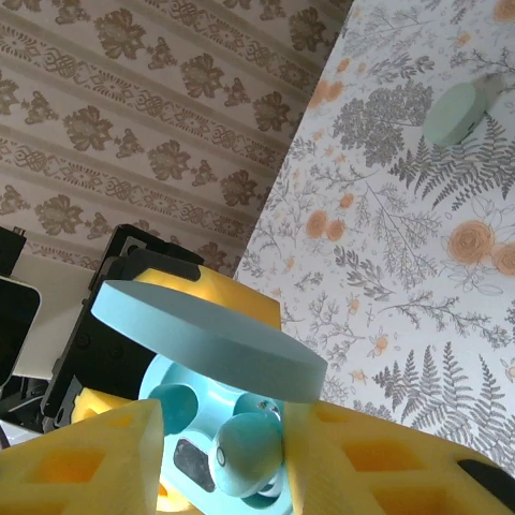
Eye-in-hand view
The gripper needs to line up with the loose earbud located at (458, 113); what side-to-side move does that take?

Around 22.7 centimetres right.

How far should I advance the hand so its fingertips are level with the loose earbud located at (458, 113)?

About 34.2 centimetres along the axis.

